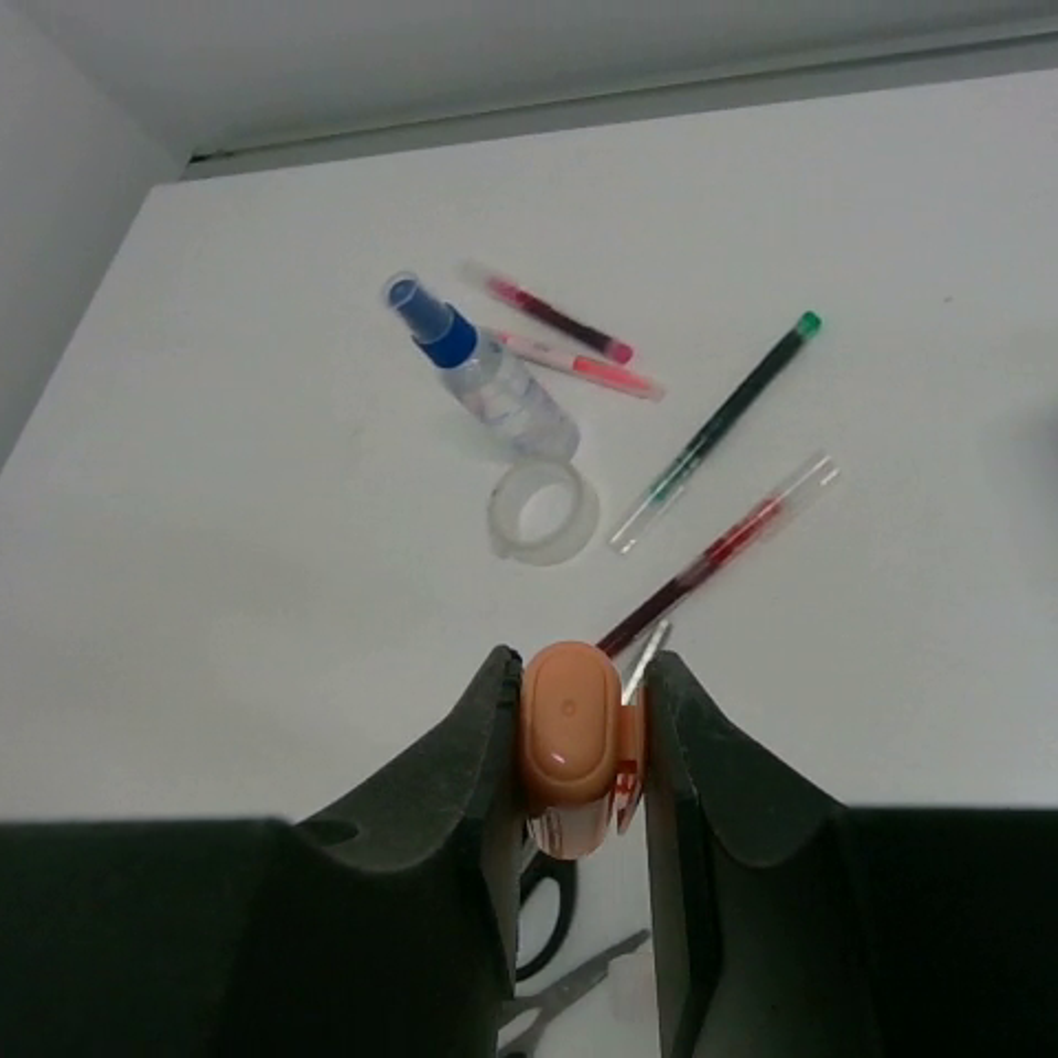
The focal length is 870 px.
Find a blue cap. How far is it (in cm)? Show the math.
Location: (446, 336)
Edge pixels: (389, 280), (467, 358)
Size in the image = sqrt((467 - 389)**2 + (358 - 280)**2) = 110 px
Actual size ~ 4.3 cm
Distance = focal length * actual size / size in the image = 870 * 4.3 / 110 = 34.0 cm
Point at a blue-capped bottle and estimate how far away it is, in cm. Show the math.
Location: (481, 373)
Edge pixels: (454, 395), (501, 348)
Size in the image = sqrt((501 - 454)**2 + (395 - 348)**2) = 66 px
Actual size ~ 2.8 cm
Distance = focal length * actual size / size in the image = 870 * 2.8 / 66 = 36.9 cm
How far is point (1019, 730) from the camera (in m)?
0.301
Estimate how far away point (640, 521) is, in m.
0.395
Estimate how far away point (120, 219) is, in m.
0.801
